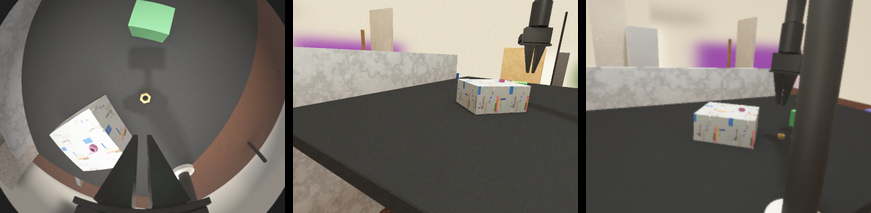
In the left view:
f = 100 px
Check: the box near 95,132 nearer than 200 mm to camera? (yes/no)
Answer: Yes.
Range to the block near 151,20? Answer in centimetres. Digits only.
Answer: 11.0
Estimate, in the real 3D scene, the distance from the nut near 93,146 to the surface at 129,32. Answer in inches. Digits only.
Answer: 9.1
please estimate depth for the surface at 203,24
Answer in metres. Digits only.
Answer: 0.145
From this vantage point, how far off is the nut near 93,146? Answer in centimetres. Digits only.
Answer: 16.3
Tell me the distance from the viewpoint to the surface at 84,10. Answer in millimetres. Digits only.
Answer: 132
